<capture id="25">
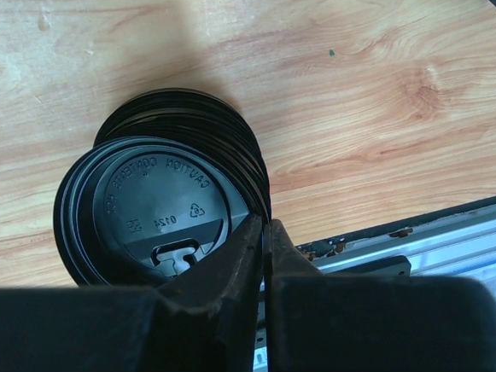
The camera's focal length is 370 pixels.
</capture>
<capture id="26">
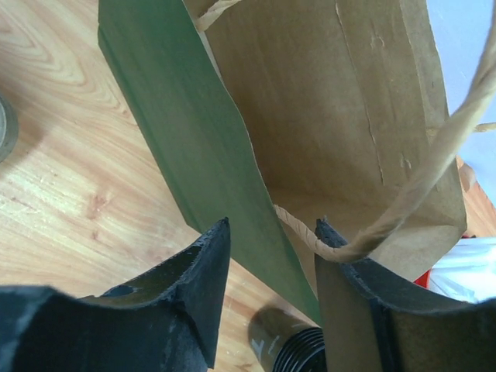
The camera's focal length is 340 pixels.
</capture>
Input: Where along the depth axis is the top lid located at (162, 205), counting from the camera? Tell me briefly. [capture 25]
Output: Approximately 164 mm.
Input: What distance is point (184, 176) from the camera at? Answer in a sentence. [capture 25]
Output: It's about 158 mm away.
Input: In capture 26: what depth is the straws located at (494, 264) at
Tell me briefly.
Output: Approximately 303 mm.
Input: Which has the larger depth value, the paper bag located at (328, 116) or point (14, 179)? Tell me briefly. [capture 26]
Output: Probably point (14, 179).
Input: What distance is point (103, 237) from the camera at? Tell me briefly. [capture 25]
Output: 174 mm, roughly.
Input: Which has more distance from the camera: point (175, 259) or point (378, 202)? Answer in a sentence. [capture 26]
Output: Point (378, 202) is further.
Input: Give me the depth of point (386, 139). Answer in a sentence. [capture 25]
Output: It's roughly 253 mm from the lens.
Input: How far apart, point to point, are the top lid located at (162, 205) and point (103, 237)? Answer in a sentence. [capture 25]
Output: They're about 34 mm apart.
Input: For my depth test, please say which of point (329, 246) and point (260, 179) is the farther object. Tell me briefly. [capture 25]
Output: Point (329, 246).
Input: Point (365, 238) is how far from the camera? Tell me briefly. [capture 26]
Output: Close to 95 mm.
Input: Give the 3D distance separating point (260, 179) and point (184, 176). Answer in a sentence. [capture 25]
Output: It's about 34 mm.
